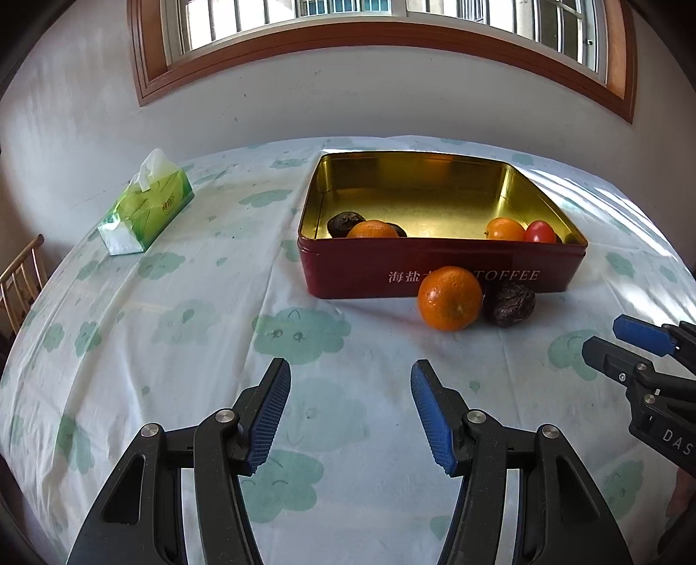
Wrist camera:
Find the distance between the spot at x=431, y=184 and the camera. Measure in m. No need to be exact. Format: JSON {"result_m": 0.30}
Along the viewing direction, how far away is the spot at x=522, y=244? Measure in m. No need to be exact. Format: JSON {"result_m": 0.15}
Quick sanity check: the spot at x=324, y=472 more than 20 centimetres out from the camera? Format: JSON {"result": false}
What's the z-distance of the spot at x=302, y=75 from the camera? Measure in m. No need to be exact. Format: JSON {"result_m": 0.47}
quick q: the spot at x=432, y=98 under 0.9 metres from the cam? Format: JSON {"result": true}
